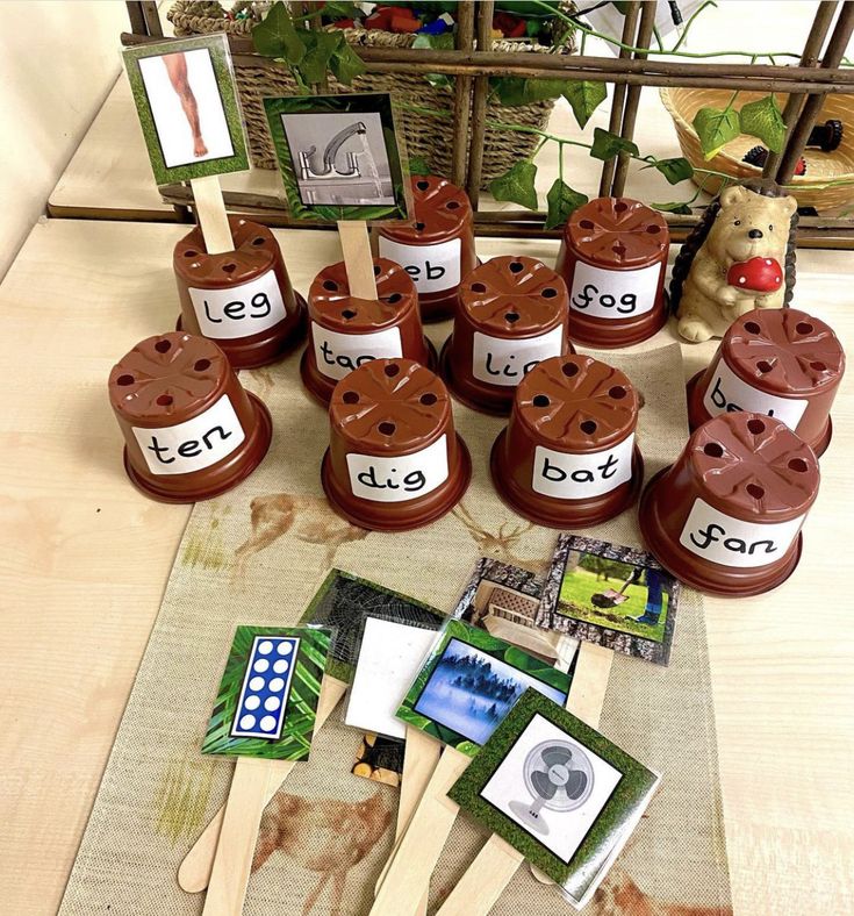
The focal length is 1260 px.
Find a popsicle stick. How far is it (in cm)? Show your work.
Pixel: (275, 778)
Endpoints: (180, 887), (343, 682)
Apparent size = √((343 - 180)² + (887 - 682)²) = 262 px
Real size ≈ 11.6 cm
Distance from the camera = focal length × real size / apparent size = 1260 × 11.6 / 262 = 55.8 cm
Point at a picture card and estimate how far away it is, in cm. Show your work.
Pixel: (555, 792)
Endpoints: (495, 729), (611, 859)
Apparent size = √((611 - 495)² + (859 - 729)²) = 174 px
Real size ≈ 7.8 cm
Distance from the camera = focal length × real size / apparent size = 1260 × 7.8 / 174 = 56.5 cm
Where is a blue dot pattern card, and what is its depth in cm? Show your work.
Pixel: (268, 693)
Endpoints: (239, 755), (301, 627)
Apparent size = √((301 - 239)² + (755 - 627)²) = 142 px
Real size ≈ 6.8 cm
Distance from the camera = focal length × real size / apparent size = 1260 × 6.8 / 142 = 60.3 cm
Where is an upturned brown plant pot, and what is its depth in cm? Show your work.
Pixel: (731, 506)
Endpoints: (682, 580), (784, 424)
Apparent size = √((784 - 682)² + (580 - 424)²) = 186 px
Real size ≈ 9.0 cm
Distance from the camera = focal length × real size / apparent size = 1260 × 9.0 / 186 = 61.0 cm
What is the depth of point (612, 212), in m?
0.720
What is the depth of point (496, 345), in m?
0.673
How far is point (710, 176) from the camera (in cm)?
79.8
